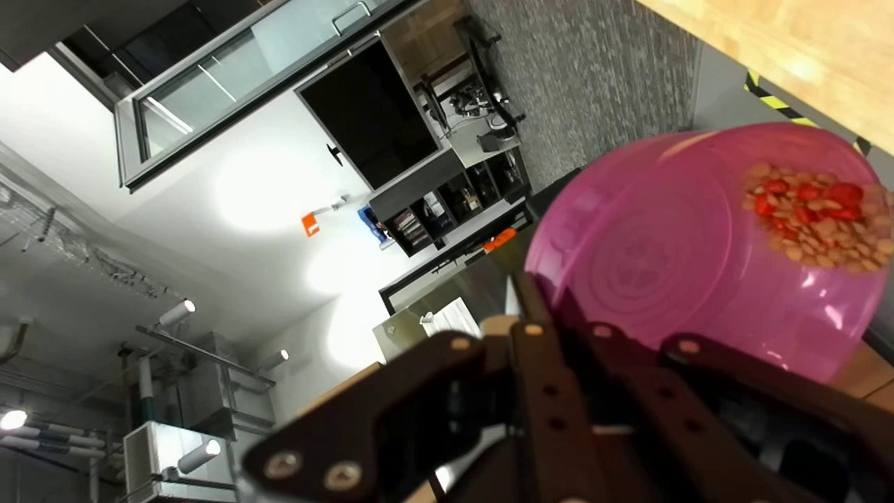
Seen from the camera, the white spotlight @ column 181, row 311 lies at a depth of 547.0 centimeters.
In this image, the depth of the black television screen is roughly 444.3 centimeters.
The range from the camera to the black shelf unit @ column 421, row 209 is 505.6 centimeters.
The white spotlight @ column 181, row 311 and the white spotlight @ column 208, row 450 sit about 156.3 centimeters from each other.
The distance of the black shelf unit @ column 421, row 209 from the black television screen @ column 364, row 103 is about 115.6 centimeters.
